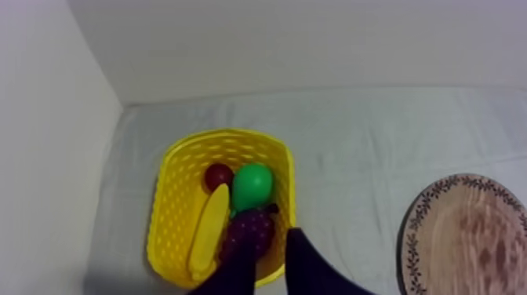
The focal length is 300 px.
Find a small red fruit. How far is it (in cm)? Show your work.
Pixel: (218, 174)
Opposite edges: (204, 179), (233, 173)
Apparent size = √((233 − 204)² + (179 − 173)²) = 30 px
Real size ≈ 4.7 cm
Depth = focal length × real size ÷ apparent size = 300 × 4.7 ÷ 30 = 47.0 cm
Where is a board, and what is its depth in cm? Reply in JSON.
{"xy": [470, 236], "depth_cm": 42.0}
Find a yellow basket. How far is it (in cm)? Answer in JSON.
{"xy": [174, 196], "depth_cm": 43.3}
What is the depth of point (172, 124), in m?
0.603
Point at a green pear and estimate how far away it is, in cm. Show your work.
Pixel: (252, 184)
Opposite edges: (252, 163), (252, 208)
Apparent size = 208 − 163 = 45 px
Real size ≈ 6.9 cm
Depth = focal length × real size ÷ apparent size = 300 × 6.9 ÷ 45 = 46.0 cm
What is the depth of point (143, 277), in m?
0.445
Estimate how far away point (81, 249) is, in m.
0.438
